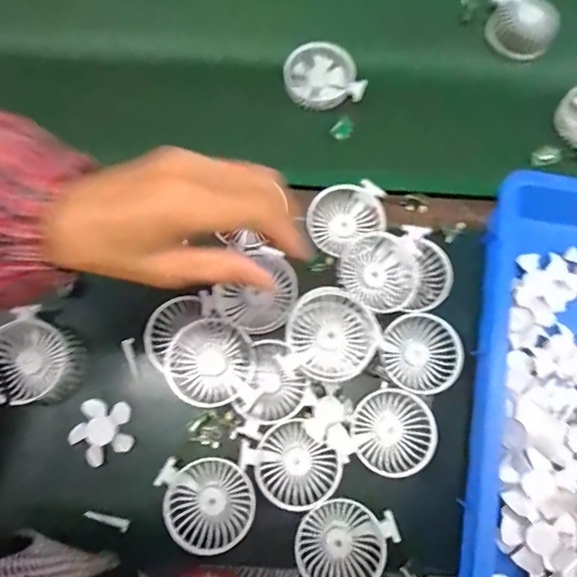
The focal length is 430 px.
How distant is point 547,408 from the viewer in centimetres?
43.5

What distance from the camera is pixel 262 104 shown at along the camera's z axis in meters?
0.66

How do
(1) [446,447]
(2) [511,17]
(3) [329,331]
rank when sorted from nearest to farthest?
(3) [329,331]
(1) [446,447]
(2) [511,17]

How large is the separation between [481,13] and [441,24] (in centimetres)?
6.0

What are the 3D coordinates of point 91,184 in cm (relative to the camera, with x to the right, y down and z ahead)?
(-9.9, -5.2, 21.8)

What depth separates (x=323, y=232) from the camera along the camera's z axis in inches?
20.70

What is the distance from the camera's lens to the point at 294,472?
1.539 ft

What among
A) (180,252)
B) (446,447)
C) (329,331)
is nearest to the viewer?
(180,252)

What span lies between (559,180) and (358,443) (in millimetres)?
365

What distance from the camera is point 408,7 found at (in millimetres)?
589

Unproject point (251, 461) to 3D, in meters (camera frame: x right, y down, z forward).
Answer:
(-0.040, 0.184, 0.461)

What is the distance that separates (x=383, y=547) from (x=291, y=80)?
57.5 cm

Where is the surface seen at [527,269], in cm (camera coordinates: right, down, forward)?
(28.0, -2.3, 50.8)

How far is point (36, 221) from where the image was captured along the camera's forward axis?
20.6 centimetres

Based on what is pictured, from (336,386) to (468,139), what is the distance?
520 millimetres

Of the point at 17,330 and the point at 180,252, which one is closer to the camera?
the point at 180,252

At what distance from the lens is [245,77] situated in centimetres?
63.1

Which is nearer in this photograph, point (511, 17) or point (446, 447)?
point (446, 447)

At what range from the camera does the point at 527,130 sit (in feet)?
2.47

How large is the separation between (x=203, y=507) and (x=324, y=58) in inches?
21.98

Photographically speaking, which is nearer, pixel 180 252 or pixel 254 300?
pixel 180 252

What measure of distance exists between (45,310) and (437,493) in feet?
1.63

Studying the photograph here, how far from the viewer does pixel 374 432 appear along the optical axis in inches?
19.06
